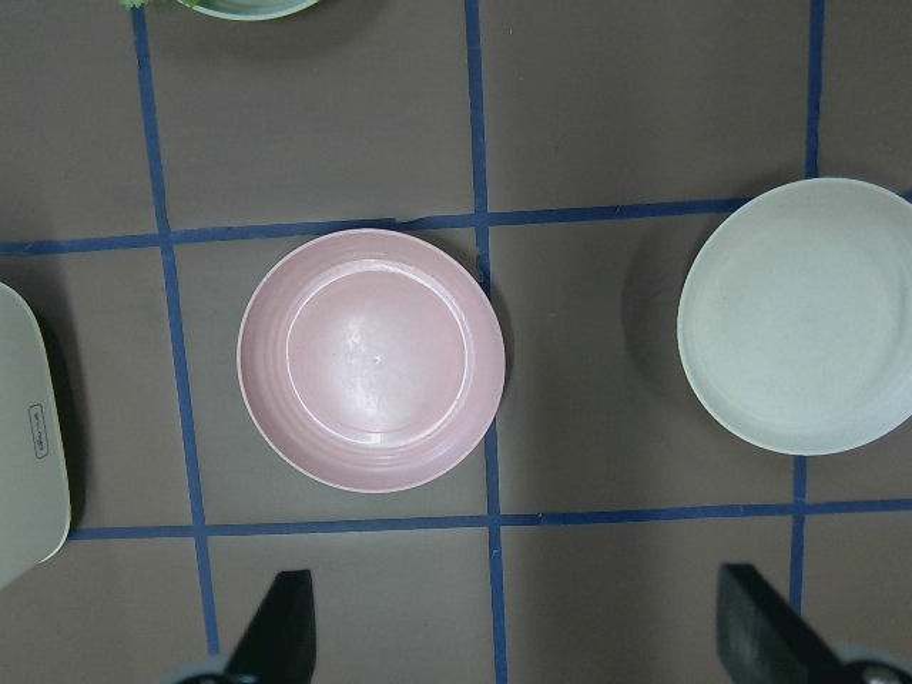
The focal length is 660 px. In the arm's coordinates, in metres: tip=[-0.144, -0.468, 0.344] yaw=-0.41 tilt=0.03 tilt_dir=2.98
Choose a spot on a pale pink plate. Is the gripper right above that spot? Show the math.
Pale pink plate: at (372, 342)
Where the gripper would land: (492, 364)
Gap right in the picture ≈ -0.094 m
Gap up in the picture ≈ 0.017 m
Picture right, in the arm's axes = (cos(yaw), sin(yaw)) = (cos(-0.41), sin(-0.41)) = (0.917, -0.399)
Picture up, in the arm's axes = (-sin(yaw), cos(yaw)) = (0.399, 0.917)
Move = gap right · picture right + gap up · picture up = -0.094 · (0.917, -0.399) + 0.017 · (0.399, 0.917) = (-0.079, 0.053) m
Goal = tip + move = (-0.144, -0.468) + (-0.079, 0.053) = (-0.223, -0.415) m
Distance to move = √((-0.079)² + 0.053²) = 0.095 m
Lined up (within 0.02 m)? 0.095 ≥ 0.02, so no
